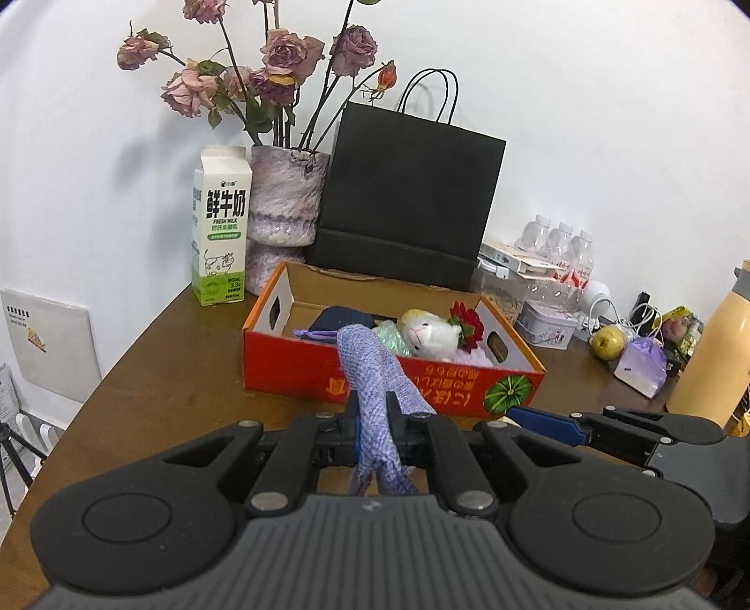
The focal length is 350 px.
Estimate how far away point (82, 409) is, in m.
0.239
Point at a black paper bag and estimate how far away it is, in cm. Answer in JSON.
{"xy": [410, 185], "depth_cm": 48.5}
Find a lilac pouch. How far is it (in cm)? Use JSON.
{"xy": [641, 367], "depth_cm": 48.5}
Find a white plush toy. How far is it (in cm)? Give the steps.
Pixel: (428, 335)
Endpoints: (398, 326), (457, 346)
Size in the image = √((457 − 398)² + (346 − 326)²) = 62 px
True size ≈ 7.0 cm
Depth = focal length × true size / size in the image = 350 × 7.0 / 62 = 39.5 cm
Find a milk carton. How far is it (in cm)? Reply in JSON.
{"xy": [222, 174], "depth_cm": 40.8}
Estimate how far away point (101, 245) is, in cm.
57.3
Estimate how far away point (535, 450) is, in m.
0.081
